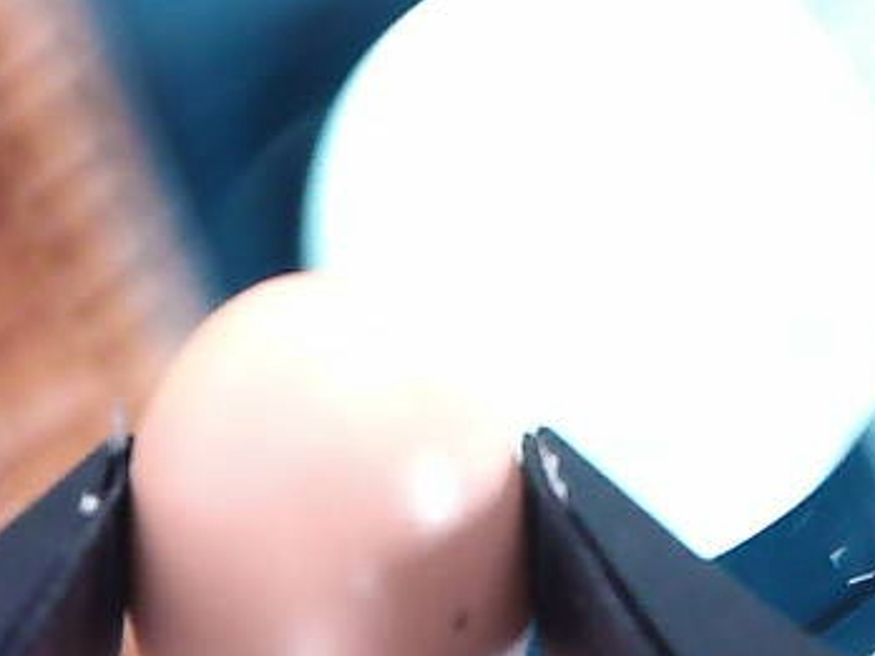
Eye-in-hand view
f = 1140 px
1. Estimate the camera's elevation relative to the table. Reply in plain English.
It's 0.278 metres up.
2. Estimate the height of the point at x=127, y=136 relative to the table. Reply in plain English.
Its height is 0.000 metres.
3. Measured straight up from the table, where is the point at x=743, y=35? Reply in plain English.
Its height is 0.058 metres.
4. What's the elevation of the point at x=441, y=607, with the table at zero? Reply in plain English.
It's 0.173 metres up.
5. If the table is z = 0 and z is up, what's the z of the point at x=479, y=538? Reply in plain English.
It's 0.172 metres up.
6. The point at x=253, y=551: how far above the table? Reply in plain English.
It's 0.169 metres up.
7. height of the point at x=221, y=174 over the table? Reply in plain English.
It's 0.000 metres up.
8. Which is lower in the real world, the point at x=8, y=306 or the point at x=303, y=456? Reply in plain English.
The point at x=8, y=306 is lower.
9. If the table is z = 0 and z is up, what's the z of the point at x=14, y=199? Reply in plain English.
Its height is 0.056 metres.
